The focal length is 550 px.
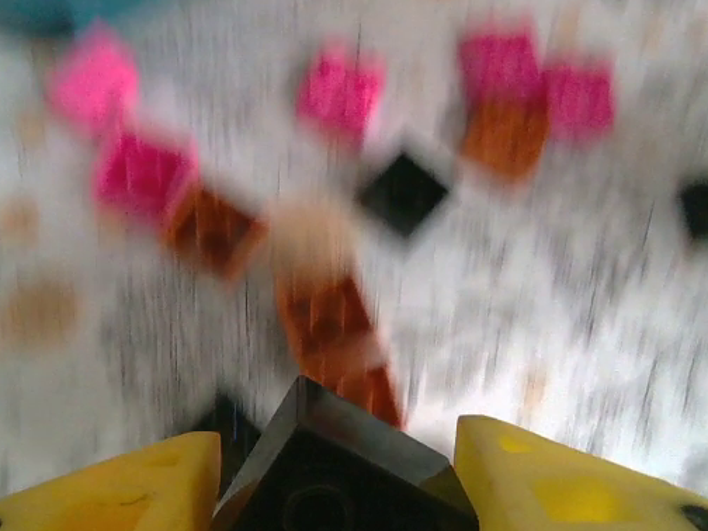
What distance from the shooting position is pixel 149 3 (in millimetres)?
233

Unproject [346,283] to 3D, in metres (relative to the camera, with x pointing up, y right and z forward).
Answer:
(-0.006, -0.003, 0.205)

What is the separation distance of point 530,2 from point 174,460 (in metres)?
0.29

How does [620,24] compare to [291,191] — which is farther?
[620,24]

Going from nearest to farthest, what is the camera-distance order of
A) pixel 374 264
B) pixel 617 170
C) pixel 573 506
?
pixel 573 506 < pixel 374 264 < pixel 617 170

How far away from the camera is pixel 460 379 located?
0.737ft

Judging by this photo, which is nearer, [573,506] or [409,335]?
[573,506]

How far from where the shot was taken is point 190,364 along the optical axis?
20.9 cm

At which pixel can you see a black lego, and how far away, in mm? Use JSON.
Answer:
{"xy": [343, 512], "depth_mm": 74}

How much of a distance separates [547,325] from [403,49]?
14.4cm

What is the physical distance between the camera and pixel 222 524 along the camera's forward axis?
0.08m

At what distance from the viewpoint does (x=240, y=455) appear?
183mm

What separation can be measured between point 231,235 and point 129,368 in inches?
2.52

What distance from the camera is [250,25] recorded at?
25.4 cm

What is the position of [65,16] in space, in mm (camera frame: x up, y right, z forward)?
(98, -114, 206)

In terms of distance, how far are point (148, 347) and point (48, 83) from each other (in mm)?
126

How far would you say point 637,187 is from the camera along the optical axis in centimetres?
26.3

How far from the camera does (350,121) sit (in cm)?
22.6
